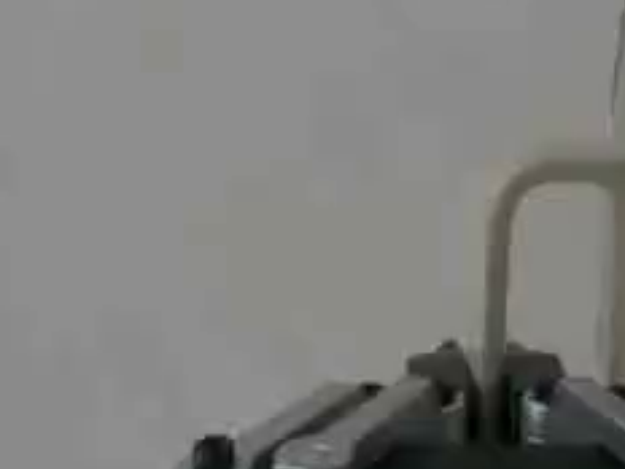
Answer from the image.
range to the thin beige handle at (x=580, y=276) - 54.9 centimetres
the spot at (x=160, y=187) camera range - 59.7 centimetres
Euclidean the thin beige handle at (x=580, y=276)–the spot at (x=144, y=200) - 28.6 centimetres
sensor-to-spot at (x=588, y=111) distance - 52.5 centimetres
